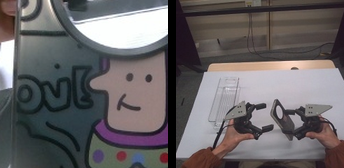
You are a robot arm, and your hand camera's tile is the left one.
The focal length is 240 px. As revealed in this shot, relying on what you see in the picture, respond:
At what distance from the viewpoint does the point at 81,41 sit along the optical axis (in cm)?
7.5

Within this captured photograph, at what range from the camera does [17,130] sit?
7.8 centimetres

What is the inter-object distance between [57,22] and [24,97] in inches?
1.00

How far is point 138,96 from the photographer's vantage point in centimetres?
7.3

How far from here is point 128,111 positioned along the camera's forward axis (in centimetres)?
7.4

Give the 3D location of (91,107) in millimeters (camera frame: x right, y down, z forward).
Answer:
(2, 7, 75)

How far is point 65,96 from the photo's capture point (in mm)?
76

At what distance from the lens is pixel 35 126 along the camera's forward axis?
7.7cm

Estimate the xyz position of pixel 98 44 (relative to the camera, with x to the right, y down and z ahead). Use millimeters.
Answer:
(5, -12, 75)

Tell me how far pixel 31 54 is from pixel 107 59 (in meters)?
0.024

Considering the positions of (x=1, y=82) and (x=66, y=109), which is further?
(x=1, y=82)

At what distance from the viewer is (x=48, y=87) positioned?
76 mm

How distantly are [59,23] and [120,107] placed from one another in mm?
32

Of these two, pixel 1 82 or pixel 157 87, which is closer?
pixel 157 87

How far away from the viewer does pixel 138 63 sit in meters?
0.073

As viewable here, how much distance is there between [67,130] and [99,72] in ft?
0.068

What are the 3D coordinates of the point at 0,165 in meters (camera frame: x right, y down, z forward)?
(-0.026, 0.026, 0.078)

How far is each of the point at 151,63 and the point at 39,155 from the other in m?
0.045

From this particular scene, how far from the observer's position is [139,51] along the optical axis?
73 mm

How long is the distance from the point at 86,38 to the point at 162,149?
1.64 inches
